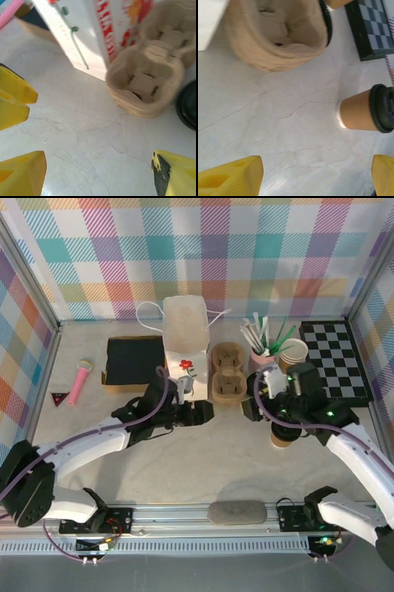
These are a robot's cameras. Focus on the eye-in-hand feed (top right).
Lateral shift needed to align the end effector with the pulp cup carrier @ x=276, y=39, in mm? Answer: From here, 51mm left.
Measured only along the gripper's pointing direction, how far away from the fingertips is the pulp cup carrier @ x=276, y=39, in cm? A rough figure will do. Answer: Estimated 16cm.
